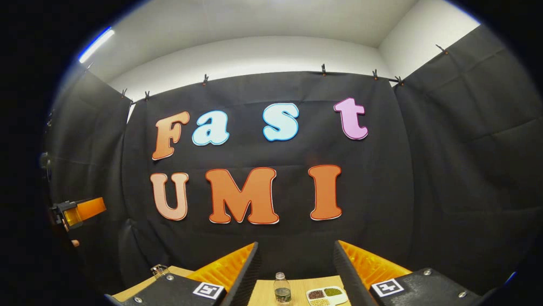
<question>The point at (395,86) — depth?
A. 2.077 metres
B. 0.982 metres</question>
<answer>B</answer>
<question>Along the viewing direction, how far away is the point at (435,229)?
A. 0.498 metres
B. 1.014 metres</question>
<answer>A</answer>
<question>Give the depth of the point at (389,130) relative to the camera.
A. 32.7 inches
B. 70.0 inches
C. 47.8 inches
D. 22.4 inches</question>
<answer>A</answer>
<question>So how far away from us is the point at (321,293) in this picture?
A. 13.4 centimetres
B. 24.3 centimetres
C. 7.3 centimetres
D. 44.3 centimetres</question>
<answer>D</answer>
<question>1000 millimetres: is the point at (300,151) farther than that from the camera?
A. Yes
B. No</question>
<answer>B</answer>
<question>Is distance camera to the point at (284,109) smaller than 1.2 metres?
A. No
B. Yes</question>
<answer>B</answer>
